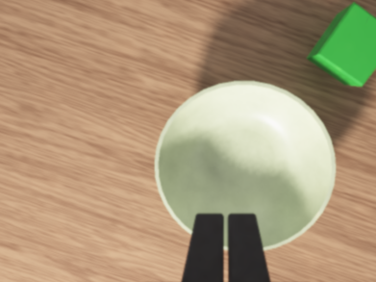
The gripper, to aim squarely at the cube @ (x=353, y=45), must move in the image up.
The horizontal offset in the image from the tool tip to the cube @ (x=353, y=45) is 9.0 cm right.
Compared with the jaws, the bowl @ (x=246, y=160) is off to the right.
